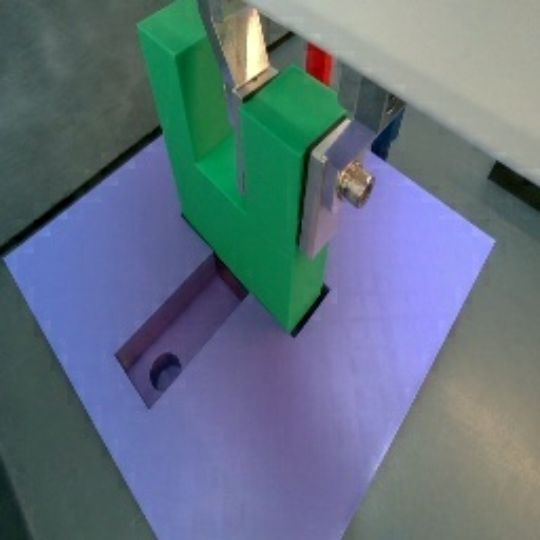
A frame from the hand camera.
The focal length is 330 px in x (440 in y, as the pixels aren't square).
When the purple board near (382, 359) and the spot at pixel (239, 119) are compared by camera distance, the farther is the purple board near (382, 359).
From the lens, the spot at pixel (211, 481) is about 15.6 cm away.
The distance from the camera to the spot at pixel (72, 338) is 18.9 cm.
